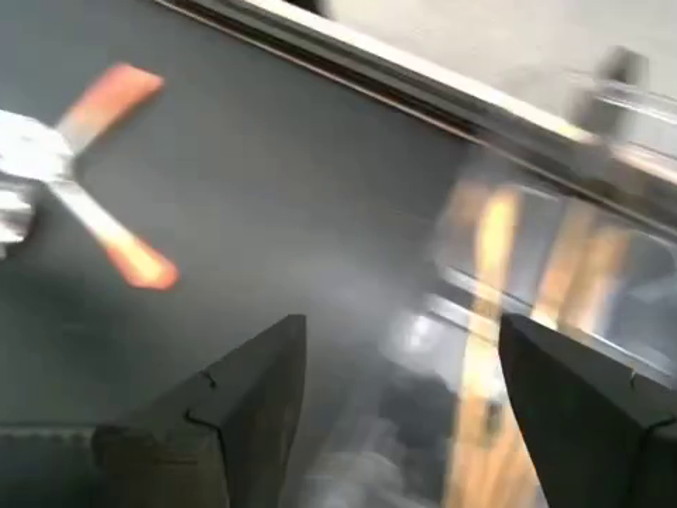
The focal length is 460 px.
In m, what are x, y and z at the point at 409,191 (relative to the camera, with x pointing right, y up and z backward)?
(0.052, 0.045, -0.330)

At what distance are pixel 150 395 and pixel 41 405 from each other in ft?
0.263

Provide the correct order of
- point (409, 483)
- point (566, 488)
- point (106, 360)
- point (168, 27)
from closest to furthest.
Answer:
point (566, 488) < point (409, 483) < point (106, 360) < point (168, 27)

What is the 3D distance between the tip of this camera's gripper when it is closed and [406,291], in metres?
0.204

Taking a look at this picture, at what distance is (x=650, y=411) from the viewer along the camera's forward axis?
0.193 ft

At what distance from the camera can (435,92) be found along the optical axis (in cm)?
33.7

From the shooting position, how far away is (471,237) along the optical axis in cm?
31.2

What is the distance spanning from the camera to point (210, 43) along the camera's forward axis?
398mm

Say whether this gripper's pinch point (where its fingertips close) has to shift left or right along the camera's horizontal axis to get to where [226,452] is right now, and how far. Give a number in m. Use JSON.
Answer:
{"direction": "left", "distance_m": 0.030}

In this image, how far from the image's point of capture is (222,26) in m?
0.400

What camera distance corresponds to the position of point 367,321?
308 millimetres

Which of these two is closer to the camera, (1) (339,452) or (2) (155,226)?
(1) (339,452)

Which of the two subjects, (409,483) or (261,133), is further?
(261,133)

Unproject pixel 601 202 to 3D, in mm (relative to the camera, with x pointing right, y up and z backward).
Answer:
(175, 34, -295)

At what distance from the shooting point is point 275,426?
0.262ft

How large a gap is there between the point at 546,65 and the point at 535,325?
315 mm

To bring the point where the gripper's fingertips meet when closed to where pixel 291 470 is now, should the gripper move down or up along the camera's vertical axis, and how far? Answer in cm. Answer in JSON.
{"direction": "down", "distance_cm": 11.8}

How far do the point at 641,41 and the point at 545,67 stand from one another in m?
0.076

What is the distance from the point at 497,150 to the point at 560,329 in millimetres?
134

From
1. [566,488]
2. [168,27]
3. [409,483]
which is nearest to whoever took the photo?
[566,488]

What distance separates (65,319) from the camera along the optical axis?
0.342m

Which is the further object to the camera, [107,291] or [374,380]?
[107,291]

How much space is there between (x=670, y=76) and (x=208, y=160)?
0.354 metres

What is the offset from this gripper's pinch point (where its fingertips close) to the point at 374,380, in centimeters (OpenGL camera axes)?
(0.8, -6.3, -18.8)

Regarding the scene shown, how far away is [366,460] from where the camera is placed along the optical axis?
283mm

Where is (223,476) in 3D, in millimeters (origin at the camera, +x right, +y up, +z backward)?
(-15, -29, -60)

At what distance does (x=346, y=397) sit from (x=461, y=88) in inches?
9.19
